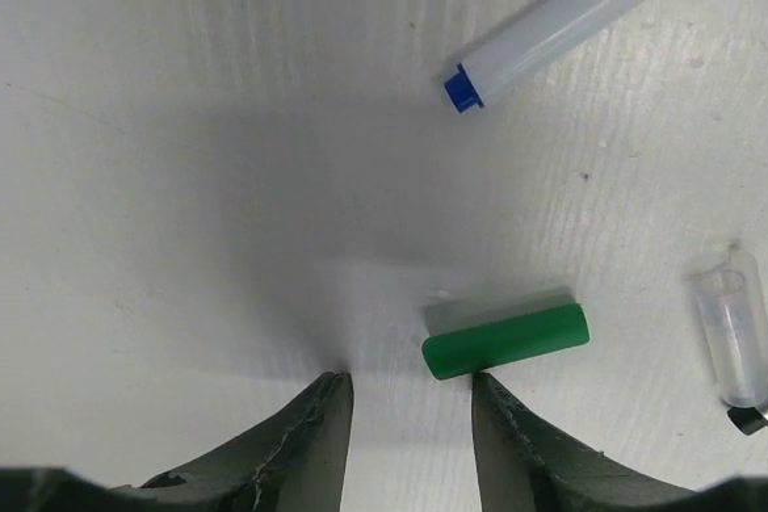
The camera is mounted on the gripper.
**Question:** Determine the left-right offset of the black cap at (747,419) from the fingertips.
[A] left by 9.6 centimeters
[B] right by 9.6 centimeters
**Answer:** [B] right by 9.6 centimeters

